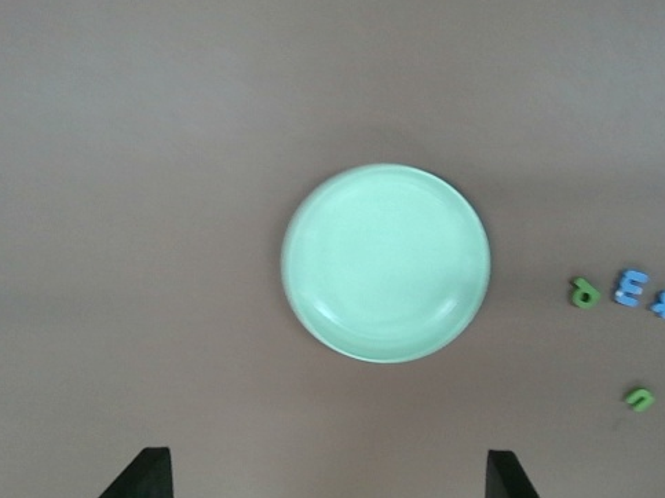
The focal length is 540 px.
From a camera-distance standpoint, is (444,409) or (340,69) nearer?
(340,69)

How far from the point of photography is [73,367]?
0.585m

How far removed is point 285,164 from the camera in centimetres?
53.4

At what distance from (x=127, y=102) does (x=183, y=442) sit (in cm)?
36.7

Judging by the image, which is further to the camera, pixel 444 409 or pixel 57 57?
pixel 444 409

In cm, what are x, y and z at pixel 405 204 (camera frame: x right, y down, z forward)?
(7.3, -4.4, 52.9)

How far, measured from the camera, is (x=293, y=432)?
1.945 ft

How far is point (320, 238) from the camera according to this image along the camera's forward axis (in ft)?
1.757

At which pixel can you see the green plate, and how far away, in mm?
(386, 263), 542 mm

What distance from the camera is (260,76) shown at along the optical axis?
0.518 m

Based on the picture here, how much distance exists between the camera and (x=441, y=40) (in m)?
0.505

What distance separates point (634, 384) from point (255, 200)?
45.9 centimetres

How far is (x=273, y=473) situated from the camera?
0.605 m

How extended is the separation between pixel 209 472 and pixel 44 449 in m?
0.187

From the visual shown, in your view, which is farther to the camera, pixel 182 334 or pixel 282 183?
pixel 182 334

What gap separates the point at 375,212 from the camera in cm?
53.2

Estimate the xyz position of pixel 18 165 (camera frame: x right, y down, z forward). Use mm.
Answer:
(-307, -81, 542)

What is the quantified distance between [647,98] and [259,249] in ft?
1.349
